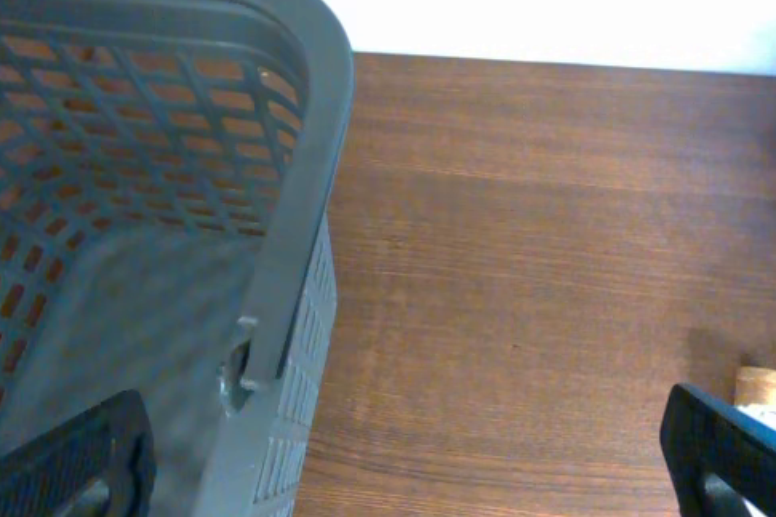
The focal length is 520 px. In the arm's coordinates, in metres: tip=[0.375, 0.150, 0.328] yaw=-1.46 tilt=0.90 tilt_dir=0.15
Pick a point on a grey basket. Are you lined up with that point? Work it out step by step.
Grey basket: at (178, 240)
Where the gripper would land if lowered vertically: (429, 466)
Offset right in the image ≈ -0.226 m
Offset up in the image ≈ 0.185 m
Image right, in the arm's axes = (cos(yaw), sin(yaw)) = (cos(-1.46), sin(-1.46)) = (0.111, -0.994)
Image up, in the arm's axes = (-sin(yaw), cos(yaw)) = (0.994, 0.111)
Move = offset right × image right + offset up × image up = -0.226 × (0.111, -0.994) + 0.185 × (0.994, 0.111) = (0.159, 0.245) m
New position = tip + move = (0.375, 0.150) + (0.159, 0.245) = (0.534, 0.395) m
Length of the move = √(0.159² + 0.245²) = 0.292 m
Lined up (within 0.02 m)? 0.292 ≥ 0.02, so no
